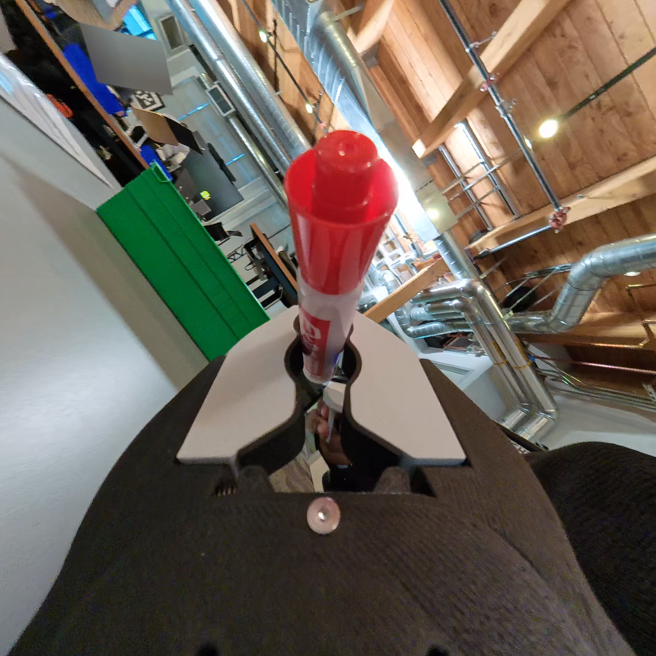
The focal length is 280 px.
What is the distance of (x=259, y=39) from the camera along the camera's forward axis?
4409 mm

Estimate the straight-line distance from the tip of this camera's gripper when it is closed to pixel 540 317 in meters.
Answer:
2.981

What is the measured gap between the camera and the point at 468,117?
266.0 cm

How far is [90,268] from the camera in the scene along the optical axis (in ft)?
0.815

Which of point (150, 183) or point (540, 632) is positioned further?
point (150, 183)

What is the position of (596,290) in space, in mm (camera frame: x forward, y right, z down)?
(1933, 1888, -260)

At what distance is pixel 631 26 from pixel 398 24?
76.47 inches

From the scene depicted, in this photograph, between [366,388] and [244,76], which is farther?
[244,76]

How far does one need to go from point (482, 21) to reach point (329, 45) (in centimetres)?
123.8

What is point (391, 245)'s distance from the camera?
484.2cm

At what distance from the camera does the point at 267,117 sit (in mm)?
4866

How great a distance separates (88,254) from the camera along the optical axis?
26.3cm

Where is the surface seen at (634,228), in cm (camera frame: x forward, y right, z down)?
(211.8, 235.7, -76.4)

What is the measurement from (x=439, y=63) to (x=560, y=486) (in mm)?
3600

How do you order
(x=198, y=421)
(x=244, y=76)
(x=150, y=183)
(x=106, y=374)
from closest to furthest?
(x=198, y=421)
(x=106, y=374)
(x=150, y=183)
(x=244, y=76)

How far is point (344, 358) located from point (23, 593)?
0.387 ft

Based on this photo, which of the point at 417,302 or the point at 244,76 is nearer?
the point at 417,302

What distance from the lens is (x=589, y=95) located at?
6.230ft

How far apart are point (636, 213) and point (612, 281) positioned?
61.5cm

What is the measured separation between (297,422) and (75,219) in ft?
1.197

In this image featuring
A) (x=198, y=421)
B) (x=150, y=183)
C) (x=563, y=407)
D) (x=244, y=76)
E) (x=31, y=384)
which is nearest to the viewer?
(x=198, y=421)

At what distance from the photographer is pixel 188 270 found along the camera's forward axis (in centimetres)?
37.3

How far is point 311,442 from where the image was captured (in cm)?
355.9

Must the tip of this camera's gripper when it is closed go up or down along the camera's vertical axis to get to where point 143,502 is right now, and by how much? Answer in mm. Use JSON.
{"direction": "down", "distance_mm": 44}

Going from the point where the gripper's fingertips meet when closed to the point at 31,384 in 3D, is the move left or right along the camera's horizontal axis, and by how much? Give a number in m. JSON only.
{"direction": "left", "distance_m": 0.132}

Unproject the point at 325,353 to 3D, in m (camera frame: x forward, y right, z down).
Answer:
(0.100, -0.001, 0.009)

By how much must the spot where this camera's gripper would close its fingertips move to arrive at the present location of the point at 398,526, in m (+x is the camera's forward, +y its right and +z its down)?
(-0.096, 0.014, 0.044)
